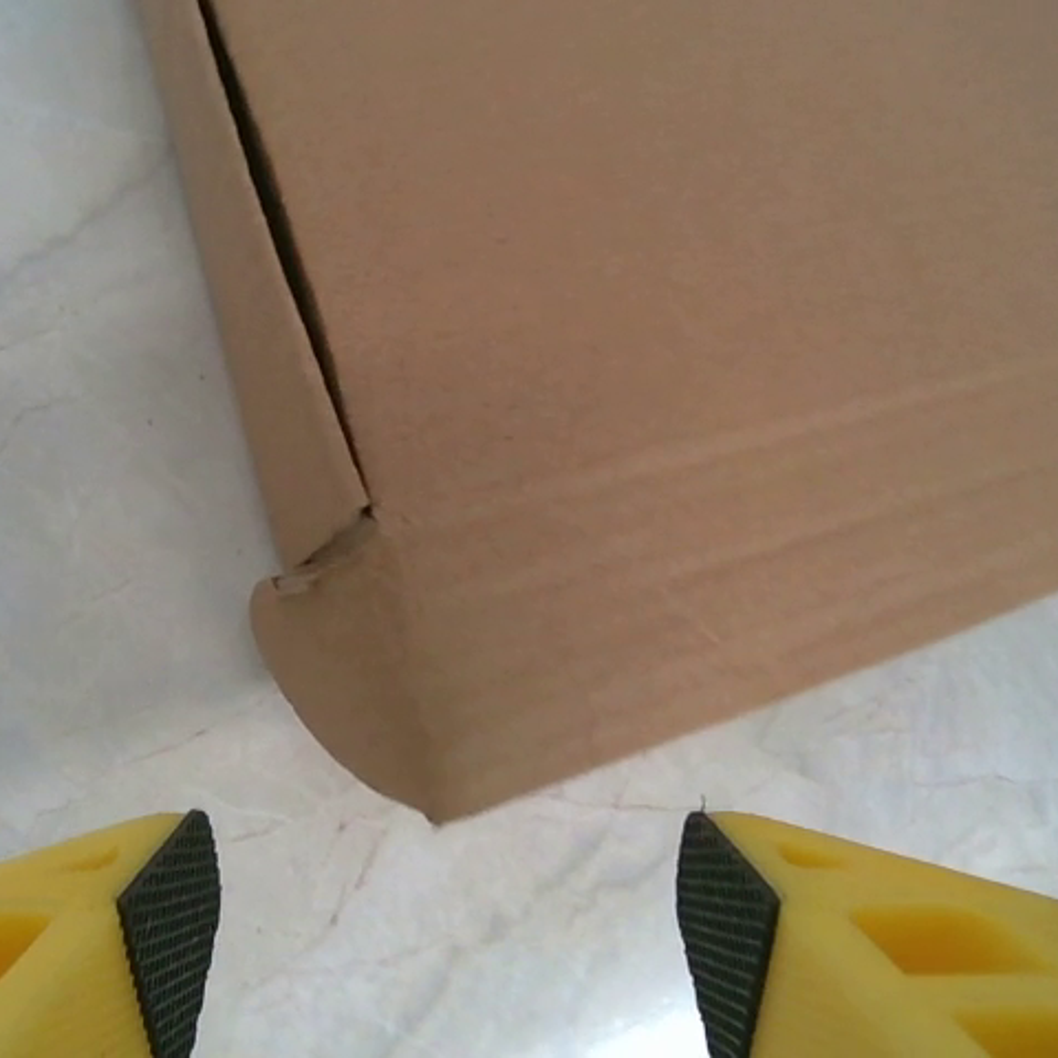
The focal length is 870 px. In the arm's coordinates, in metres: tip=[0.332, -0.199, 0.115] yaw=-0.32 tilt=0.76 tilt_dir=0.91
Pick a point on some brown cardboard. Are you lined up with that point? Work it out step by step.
Brown cardboard: pixel (724, 329)
Where the gripper would land if lowered vertically: (307, 807)
Error right in the picture ~ 0.069 m
Error up in the picture ~ 0.090 m
Picture right, in the arm's axes = (cos(yaw), sin(yaw)) = (cos(-0.32), sin(-0.32)) = (0.949, -0.315)
Picture up, in the arm's axes = (-sin(yaw), cos(yaw)) = (0.315, 0.949)
Move = error right * picture right + error up * picture up = 0.069 * (0.949, -0.315) + 0.090 * (0.315, 0.949) = (0.094, 0.064) m
Target = tip + move = (0.332, -0.199) + (0.094, 0.064) = (0.426, -0.135) m
Length of the move = sqrt(0.094**2 + 0.064**2) = 0.114 m
Lined up (within 0.02 m)? 0.114 >= 0.02, so no
